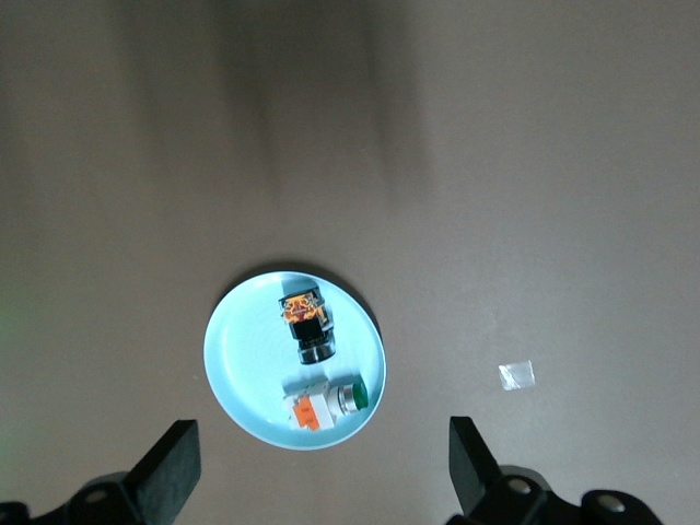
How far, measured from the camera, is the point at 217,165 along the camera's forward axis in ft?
1.32

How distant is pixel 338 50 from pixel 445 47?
0.09 m

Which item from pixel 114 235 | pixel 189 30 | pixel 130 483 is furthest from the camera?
pixel 114 235

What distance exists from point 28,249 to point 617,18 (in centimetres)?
59.9

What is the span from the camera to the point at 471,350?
0.40 m

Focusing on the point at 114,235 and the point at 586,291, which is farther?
the point at 114,235

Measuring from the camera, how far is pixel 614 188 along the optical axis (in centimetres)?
34.7

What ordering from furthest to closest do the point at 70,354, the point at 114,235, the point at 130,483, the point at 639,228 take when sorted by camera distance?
the point at 70,354, the point at 114,235, the point at 639,228, the point at 130,483

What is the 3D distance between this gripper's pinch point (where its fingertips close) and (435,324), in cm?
24.8

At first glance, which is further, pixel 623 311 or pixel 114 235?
pixel 114 235

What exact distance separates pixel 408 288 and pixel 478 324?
0.07 m

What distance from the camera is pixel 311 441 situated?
1.404 feet

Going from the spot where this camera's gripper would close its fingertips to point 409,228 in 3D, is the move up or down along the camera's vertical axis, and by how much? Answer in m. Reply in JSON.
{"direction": "up", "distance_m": 0.098}

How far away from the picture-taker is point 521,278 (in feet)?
1.23

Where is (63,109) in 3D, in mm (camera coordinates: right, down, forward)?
(-288, -157, 418)

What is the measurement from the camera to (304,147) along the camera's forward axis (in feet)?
1.26

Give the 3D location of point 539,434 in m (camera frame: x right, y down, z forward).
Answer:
(0.177, 0.159, 0.400)

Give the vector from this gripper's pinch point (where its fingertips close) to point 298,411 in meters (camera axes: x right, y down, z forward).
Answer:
(-0.043, 0.077, 0.242)

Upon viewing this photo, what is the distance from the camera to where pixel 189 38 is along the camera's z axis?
382 millimetres

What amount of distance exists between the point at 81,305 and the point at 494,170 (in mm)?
448

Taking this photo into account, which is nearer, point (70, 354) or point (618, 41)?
point (618, 41)

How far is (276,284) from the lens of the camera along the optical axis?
409 mm

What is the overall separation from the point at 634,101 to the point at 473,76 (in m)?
0.13

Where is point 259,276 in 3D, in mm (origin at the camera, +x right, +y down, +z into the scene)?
(-88, 8, 399)

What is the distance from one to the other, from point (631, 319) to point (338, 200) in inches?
10.94

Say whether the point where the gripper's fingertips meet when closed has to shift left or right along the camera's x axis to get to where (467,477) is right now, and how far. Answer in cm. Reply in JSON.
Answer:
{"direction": "right", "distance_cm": 4.4}

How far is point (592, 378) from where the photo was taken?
38.1 cm
